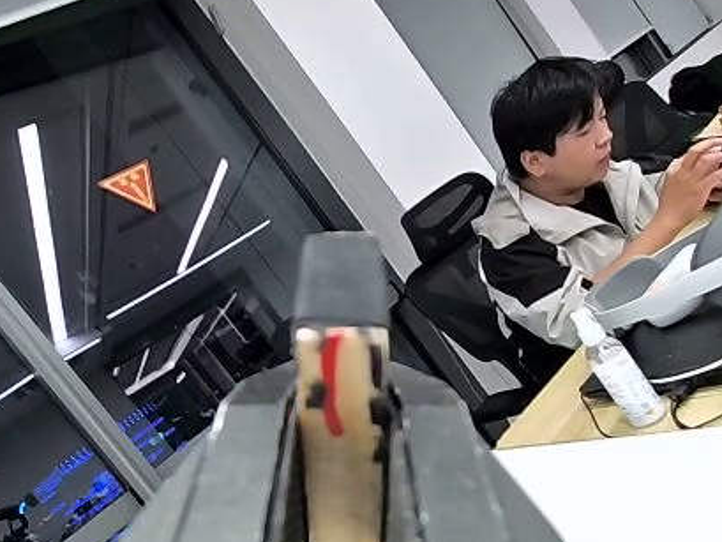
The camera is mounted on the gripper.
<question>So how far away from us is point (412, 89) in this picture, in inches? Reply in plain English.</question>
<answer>It's roughly 79.6 inches from the lens.</answer>
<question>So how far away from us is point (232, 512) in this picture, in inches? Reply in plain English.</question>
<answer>It's roughly 2.3 inches from the lens.</answer>
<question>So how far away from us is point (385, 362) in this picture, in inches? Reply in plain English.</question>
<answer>It's roughly 3.0 inches from the lens.</answer>
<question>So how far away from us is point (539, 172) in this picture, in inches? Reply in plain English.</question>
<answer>It's roughly 44.2 inches from the lens.</answer>
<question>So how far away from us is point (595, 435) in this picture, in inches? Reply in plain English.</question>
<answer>It's roughly 24.0 inches from the lens.</answer>
